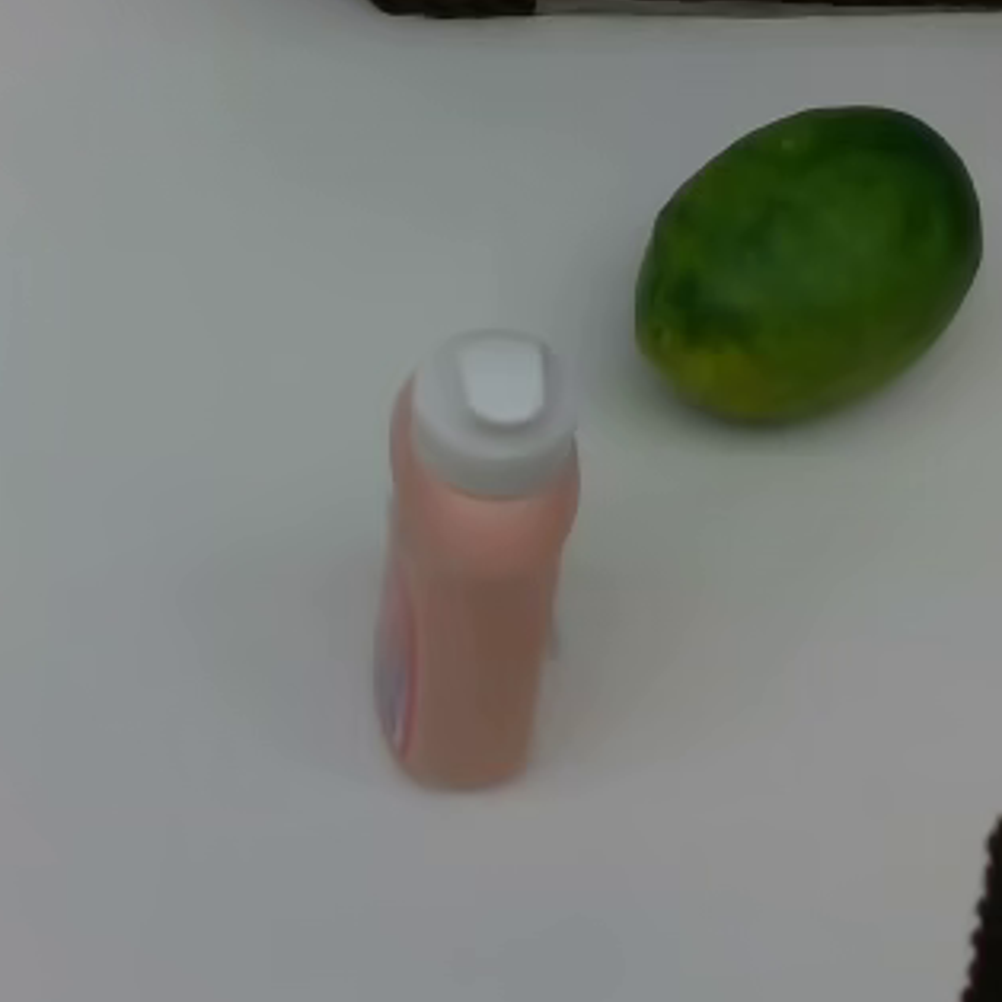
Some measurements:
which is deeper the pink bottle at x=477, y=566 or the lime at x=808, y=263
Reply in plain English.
Comparing how far the pink bottle at x=477, y=566 and the lime at x=808, y=263 are from the camera, the farther is the lime.
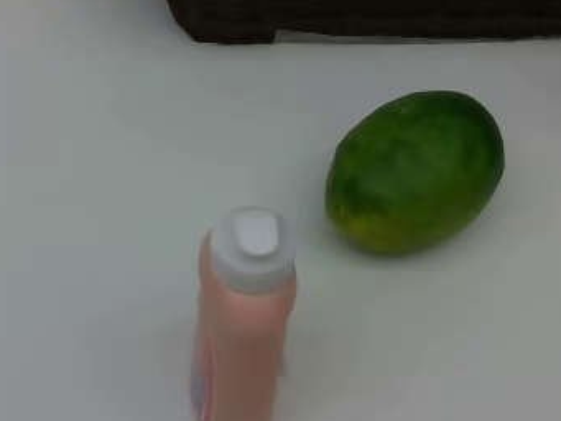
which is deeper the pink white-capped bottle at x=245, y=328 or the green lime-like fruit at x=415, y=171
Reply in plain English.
Comparing how far the pink white-capped bottle at x=245, y=328 and the green lime-like fruit at x=415, y=171 are from the camera, the farther is the green lime-like fruit.
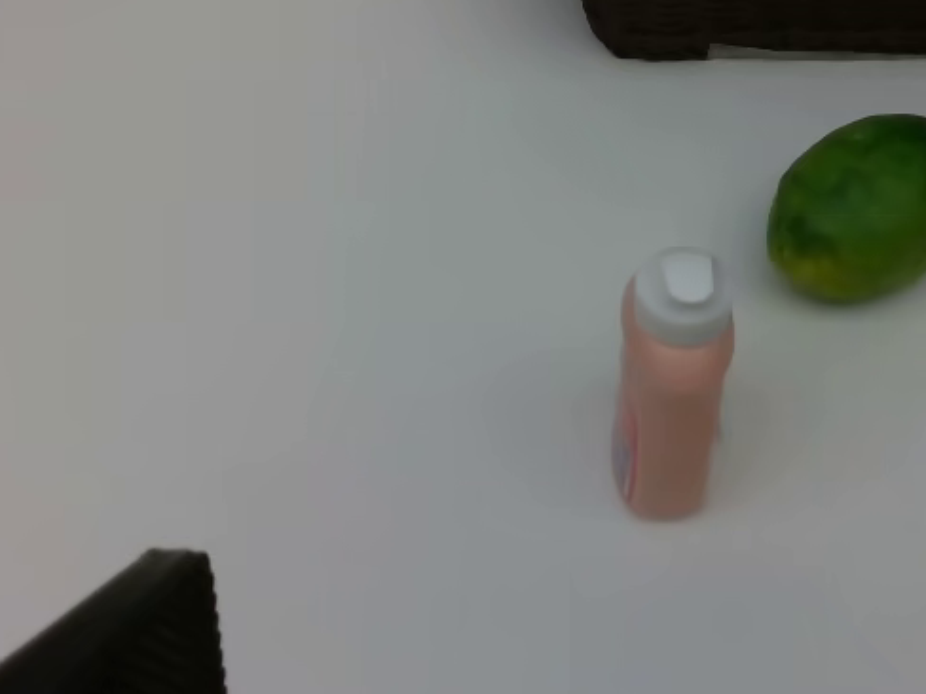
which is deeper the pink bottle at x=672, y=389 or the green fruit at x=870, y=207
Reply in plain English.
Comparing how far the pink bottle at x=672, y=389 and the green fruit at x=870, y=207 are from the camera, the farther is the green fruit.
